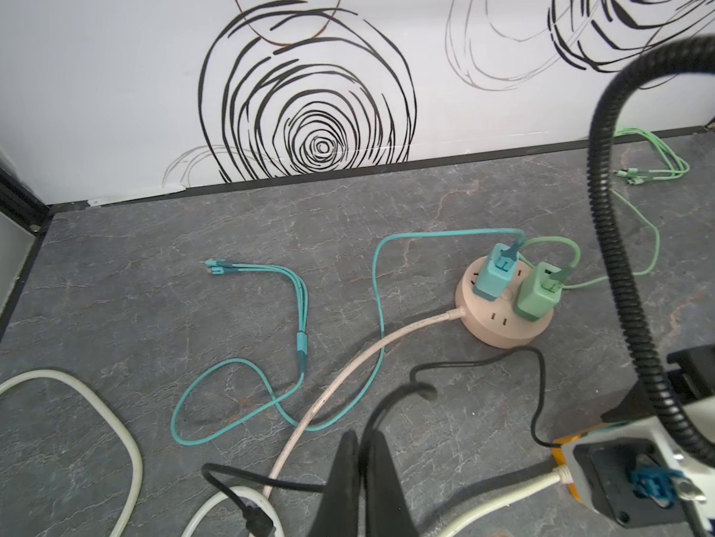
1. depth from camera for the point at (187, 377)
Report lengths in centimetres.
31.6 cm
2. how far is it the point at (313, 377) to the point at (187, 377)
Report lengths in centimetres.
13.1 cm
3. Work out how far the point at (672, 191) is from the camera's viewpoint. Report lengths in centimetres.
45.9 cm
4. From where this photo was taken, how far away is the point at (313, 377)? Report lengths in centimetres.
31.6 cm
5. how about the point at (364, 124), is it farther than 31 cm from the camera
yes
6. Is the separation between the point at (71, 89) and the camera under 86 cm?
yes
